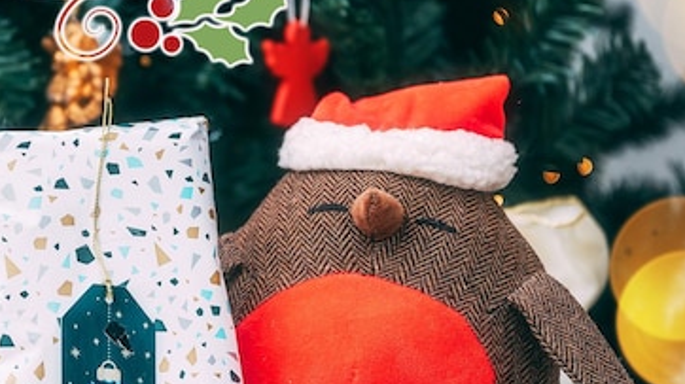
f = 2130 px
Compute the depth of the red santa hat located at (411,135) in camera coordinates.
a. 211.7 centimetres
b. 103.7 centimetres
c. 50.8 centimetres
b. 103.7 centimetres
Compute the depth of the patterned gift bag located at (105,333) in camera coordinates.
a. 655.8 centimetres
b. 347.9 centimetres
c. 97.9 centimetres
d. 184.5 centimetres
c. 97.9 centimetres
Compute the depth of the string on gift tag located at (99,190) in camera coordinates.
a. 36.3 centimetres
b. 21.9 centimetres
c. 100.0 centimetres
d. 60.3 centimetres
c. 100.0 centimetres
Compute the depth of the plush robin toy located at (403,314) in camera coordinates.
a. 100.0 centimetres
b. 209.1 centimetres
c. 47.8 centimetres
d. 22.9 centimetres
a. 100.0 centimetres
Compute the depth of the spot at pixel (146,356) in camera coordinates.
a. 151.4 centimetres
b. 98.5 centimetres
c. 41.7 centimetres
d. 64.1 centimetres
b. 98.5 centimetres
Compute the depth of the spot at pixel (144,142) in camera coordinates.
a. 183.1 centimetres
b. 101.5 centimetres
b. 101.5 centimetres
